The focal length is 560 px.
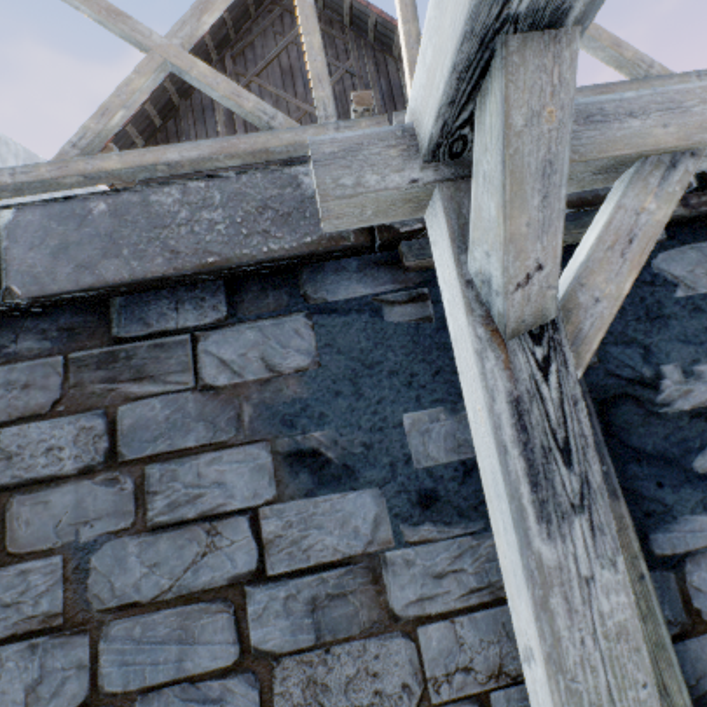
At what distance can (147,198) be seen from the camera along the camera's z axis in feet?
7.36

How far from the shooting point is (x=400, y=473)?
2187 mm

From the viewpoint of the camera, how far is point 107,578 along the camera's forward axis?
2.12 m

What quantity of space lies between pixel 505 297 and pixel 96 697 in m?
1.89

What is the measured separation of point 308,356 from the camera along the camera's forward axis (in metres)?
2.32

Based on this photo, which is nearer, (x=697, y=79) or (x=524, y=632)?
(x=524, y=632)

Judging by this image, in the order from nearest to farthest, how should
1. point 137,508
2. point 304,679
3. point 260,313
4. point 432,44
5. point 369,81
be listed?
point 432,44
point 304,679
point 137,508
point 260,313
point 369,81

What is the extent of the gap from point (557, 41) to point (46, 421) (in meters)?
2.19

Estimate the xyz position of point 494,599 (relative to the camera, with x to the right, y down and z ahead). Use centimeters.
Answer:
(52, 88, 206)

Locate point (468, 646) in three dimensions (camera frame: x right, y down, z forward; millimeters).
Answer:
(415, 1026, 2024)

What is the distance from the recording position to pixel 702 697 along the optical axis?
1.96m

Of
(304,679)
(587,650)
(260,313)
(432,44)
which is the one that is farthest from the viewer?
(260,313)

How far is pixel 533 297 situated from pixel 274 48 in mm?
8735

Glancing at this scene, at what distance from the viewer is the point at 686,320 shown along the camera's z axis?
233cm

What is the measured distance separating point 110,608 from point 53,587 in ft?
0.72

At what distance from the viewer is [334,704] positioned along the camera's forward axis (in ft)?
6.54

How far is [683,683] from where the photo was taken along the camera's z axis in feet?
6.11

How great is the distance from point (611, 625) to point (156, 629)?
151 centimetres

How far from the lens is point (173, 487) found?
2.20 m

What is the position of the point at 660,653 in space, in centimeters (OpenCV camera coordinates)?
(104, 101, 189)

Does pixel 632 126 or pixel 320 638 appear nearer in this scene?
pixel 632 126

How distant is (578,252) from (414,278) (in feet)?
2.87

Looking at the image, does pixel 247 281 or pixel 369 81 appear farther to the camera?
pixel 369 81
